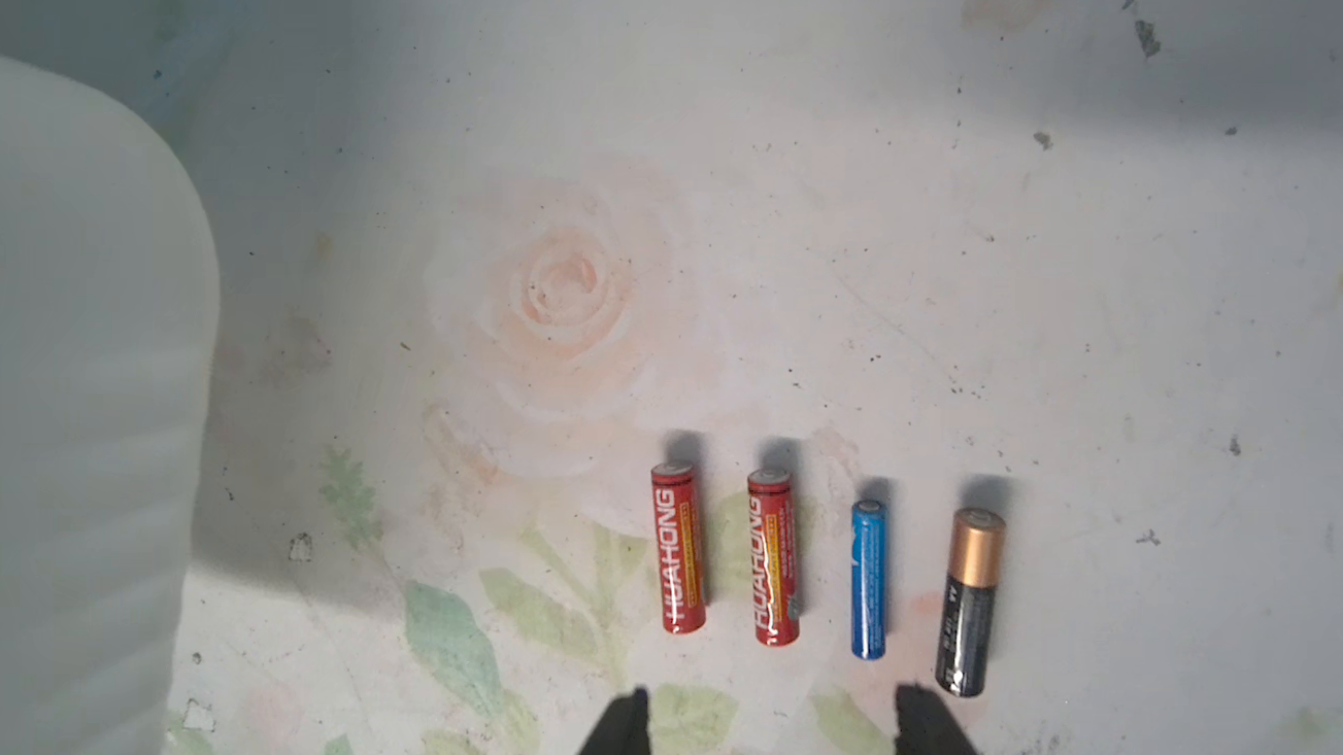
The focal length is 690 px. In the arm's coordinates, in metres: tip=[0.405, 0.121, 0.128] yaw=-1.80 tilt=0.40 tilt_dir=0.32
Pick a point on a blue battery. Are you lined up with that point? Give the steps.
Blue battery: pixel (866, 515)
Where the gripper would land: (835, 446)
Gap right in the image ≈ 0.010 m
Gap up in the image ≈ -0.016 m
Image right, in the arm's axes = (cos(yaw), sin(yaw)) = (cos(-1.80), sin(-1.80)) = (-0.227, -0.974)
Image up, in the arm's axes = (-sin(yaw), cos(yaw)) = (0.974, -0.227)
Move = gap right × image right + gap up × image up = 0.010 × (-0.227, -0.974) + (-0.016) × (0.974, -0.227) = (-0.018, -0.006) m
Goal = tip + move = (0.405, 0.121) + (-0.018, -0.006) = (0.387, 0.115) m
Distance to move = √((-0.018)² + (-0.006)²) = 0.019 m
Lined up (within 0.02 m)? 0.019 < 0.02, so yes
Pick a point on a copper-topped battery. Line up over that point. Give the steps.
Copper-topped battery: pixel (976, 523)
Where the gripper would land: (835, 446)
Gap right in the image ≈ 0.041 m
Gap up in the image ≈ -0.015 m
Image right, in the arm's axes = (cos(yaw), sin(yaw)) = (cos(-1.80), sin(-1.80)) = (-0.227, -0.974)
Image up, in the arm's axes = (-sin(yaw), cos(yaw)) = (0.974, -0.227)
Move = gap right × image right + gap up × image up = 0.041 × (-0.227, -0.974) + (-0.015) × (0.974, -0.227) = (-0.024, -0.037) m
Goal = tip + move = (0.405, 0.121) + (-0.024, -0.037) = (0.381, 0.084) m
Distance to move = √((-0.024)² + (-0.037)²) = 0.044 m
Already lined up (within 0.02 m)? 0.044 ≥ 0.02, so no
